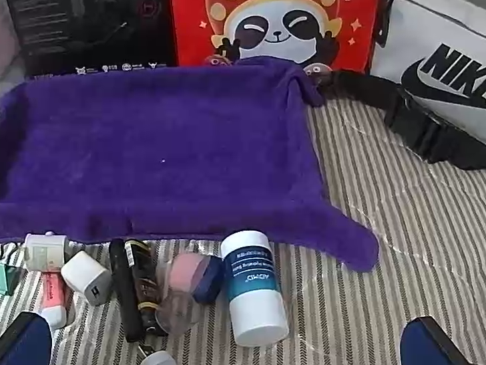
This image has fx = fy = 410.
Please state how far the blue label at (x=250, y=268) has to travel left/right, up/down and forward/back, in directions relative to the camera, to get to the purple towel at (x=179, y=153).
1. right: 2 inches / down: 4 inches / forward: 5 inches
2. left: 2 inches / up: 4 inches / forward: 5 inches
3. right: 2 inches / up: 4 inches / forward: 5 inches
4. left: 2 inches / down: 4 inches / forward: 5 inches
2. left: 2 inches / up: 4 inches / forward: 5 inches
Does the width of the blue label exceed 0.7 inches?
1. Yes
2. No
1. Yes
